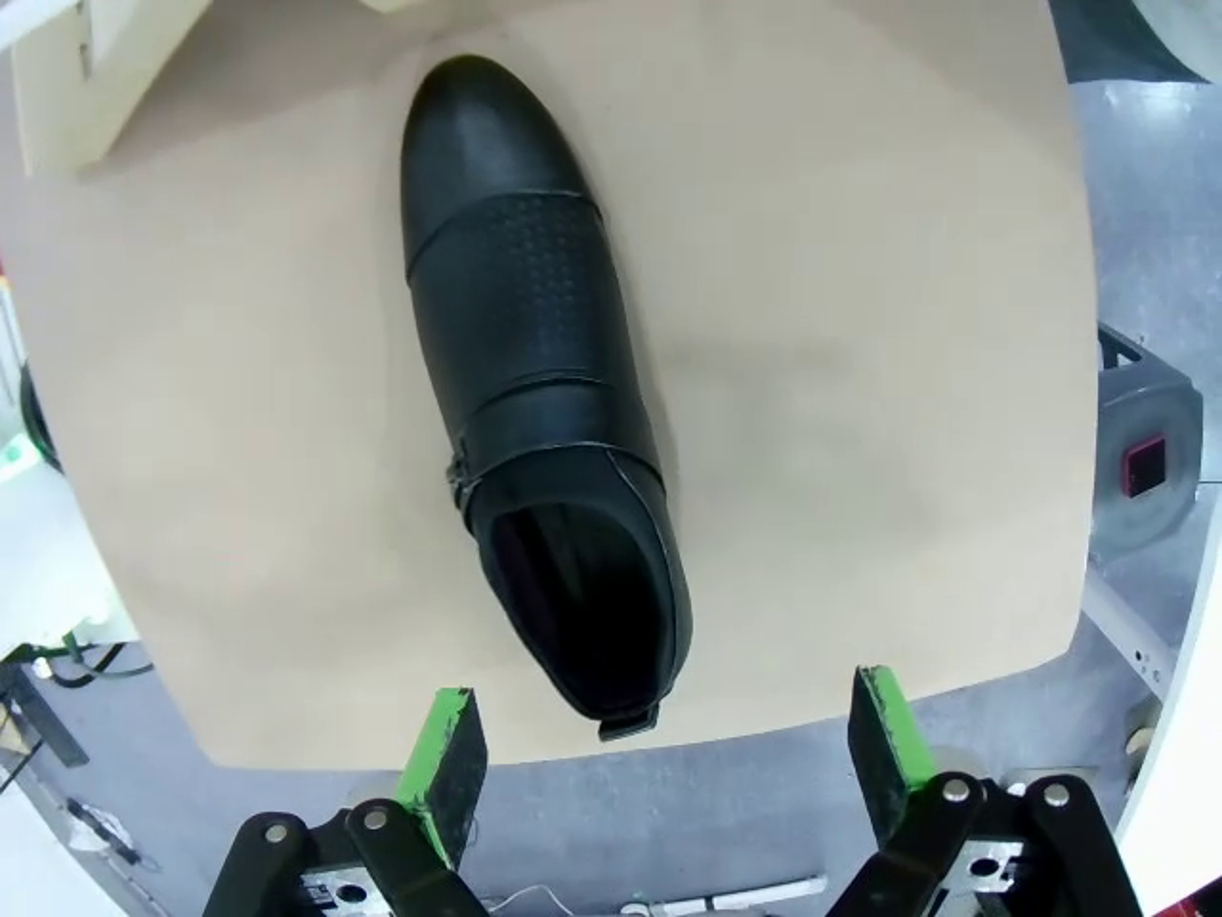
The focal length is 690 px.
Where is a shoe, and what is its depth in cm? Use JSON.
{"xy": [506, 253], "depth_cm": 23.6}
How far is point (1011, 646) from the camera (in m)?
0.35
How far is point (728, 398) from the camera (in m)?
0.31
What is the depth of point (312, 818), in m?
1.74
